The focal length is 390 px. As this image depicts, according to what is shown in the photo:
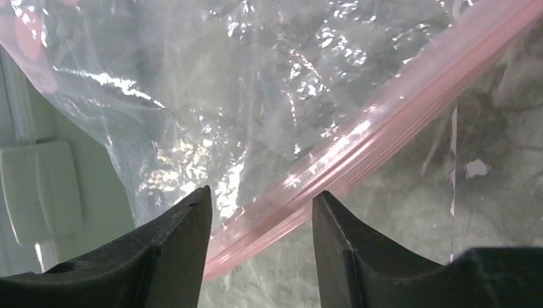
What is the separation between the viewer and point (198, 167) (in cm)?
31.3

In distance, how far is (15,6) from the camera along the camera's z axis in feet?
1.04

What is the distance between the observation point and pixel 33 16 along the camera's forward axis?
327 millimetres

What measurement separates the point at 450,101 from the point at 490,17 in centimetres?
3.3

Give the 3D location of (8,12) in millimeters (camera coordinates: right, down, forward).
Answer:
(-216, -116, 315)

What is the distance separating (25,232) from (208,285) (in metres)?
0.17

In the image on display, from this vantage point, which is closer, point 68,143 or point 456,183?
point 456,183

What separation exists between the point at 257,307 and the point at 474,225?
19.3 centimetres

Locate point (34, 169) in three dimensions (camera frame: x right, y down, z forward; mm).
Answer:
(-208, 13, 339)

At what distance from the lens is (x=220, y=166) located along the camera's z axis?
0.959 ft

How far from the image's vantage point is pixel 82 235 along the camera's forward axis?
37.9 cm

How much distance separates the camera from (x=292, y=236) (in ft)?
0.79

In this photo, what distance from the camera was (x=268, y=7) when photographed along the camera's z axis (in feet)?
0.72

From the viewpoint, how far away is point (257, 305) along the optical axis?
291 mm

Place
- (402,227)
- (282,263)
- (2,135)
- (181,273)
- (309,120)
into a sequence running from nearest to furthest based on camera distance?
(181,273) → (402,227) → (309,120) → (282,263) → (2,135)

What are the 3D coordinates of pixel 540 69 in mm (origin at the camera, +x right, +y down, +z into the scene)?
(83, -26, 117)

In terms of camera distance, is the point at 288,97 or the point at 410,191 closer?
the point at 410,191

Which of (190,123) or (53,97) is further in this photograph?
(53,97)

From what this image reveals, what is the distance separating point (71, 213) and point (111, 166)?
57 millimetres

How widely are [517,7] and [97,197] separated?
377mm

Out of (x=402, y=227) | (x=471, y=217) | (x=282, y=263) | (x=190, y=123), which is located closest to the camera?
(x=471, y=217)

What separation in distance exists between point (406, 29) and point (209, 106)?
0.18 meters

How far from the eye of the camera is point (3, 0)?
1.028 ft
